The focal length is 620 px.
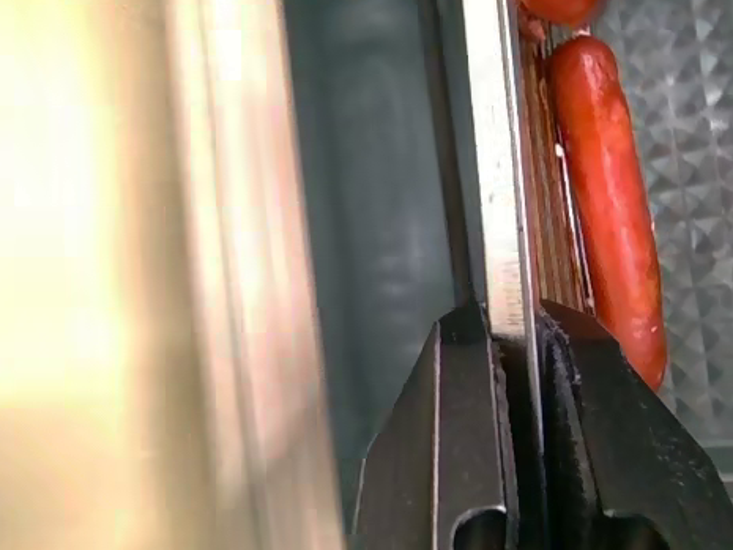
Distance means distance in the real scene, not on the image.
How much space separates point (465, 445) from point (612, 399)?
17 millimetres

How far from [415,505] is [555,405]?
0.020 m

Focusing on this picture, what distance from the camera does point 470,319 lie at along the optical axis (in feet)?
0.264

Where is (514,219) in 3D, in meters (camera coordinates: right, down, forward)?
(0.018, -0.007, 0.076)

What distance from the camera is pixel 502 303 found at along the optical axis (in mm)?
76

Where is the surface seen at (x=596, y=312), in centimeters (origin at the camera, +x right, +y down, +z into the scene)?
(6.1, 1.0, 16.1)

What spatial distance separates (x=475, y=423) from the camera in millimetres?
65

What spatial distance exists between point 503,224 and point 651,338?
10.1cm

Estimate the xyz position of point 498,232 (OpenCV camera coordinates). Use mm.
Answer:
(17, -5, 77)

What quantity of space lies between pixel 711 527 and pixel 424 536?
2.7cm

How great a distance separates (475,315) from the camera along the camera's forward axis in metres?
0.081

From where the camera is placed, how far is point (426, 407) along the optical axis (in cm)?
6.8

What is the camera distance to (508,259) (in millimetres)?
76

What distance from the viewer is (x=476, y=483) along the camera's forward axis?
6.0 centimetres

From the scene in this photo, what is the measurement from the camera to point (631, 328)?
0.156 m

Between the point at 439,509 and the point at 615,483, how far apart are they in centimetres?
1.7

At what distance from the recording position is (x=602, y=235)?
0.530 feet
